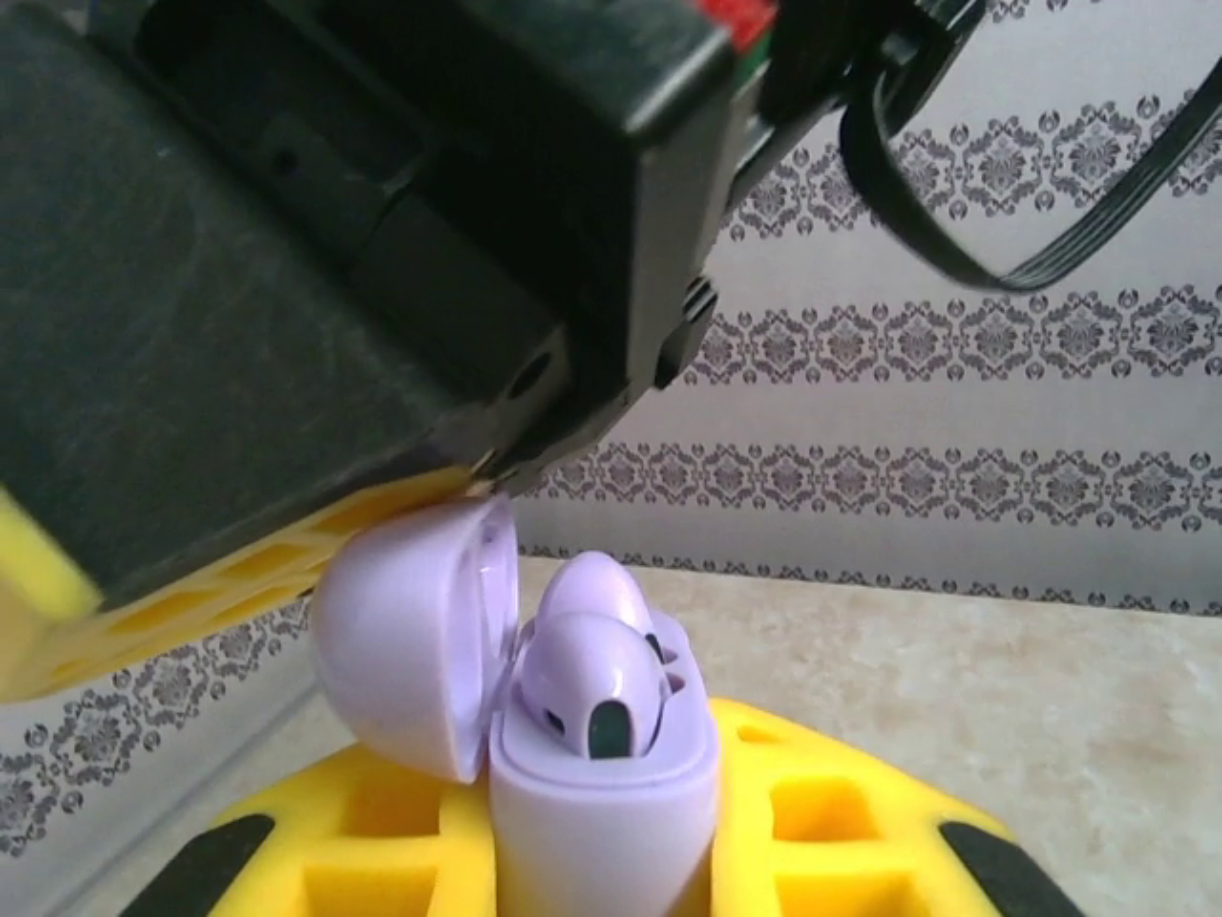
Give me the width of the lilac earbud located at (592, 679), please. 1.4 centimeters.
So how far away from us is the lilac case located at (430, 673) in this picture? 6.4 centimeters.
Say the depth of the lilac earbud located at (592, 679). 6.7 centimeters.
